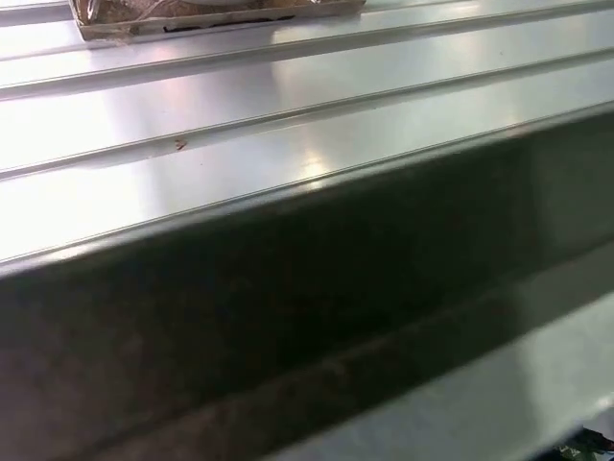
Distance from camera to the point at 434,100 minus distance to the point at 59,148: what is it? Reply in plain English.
The point at 434,100 is more remote from the camera than the point at 59,148 by 5.5cm.

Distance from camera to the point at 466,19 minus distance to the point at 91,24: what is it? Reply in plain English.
The point at 466,19 is more remote from the camera than the point at 91,24 by 7.4cm.

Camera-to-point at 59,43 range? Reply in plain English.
Measured from the camera, the point at 59,43 is 18.6cm away.

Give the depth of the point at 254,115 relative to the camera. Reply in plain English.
The camera's distance to the point at 254,115 comes out to 20.3cm.

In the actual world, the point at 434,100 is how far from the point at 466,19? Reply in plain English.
The segment joining the point at 434,100 and the point at 466,19 has a length of 7.6cm.

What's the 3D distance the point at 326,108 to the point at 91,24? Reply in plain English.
The estimated distance from the point at 91,24 to the point at 326,108 is 12.4cm.

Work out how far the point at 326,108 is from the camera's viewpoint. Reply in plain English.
From where the picture was taken, the point at 326,108 is about 21.4cm away.

